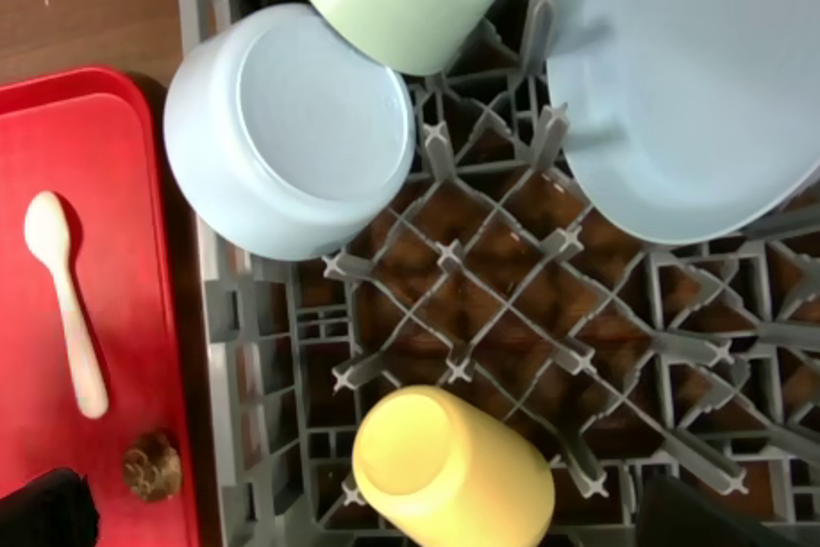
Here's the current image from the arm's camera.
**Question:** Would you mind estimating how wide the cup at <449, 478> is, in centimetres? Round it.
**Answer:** 6

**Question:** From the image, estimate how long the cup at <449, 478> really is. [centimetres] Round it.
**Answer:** 10

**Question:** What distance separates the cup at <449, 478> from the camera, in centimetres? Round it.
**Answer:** 23

